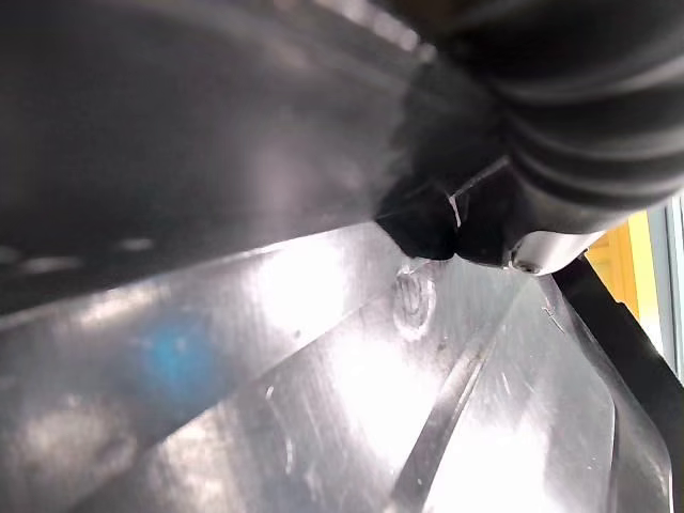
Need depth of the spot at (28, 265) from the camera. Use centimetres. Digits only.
5.3
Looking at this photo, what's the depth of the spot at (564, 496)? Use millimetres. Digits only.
127
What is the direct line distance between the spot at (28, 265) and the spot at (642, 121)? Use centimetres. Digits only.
9.3
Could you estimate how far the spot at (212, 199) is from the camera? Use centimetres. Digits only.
6.2
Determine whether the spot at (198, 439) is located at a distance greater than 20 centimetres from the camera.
no
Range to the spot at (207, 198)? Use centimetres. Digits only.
6.1
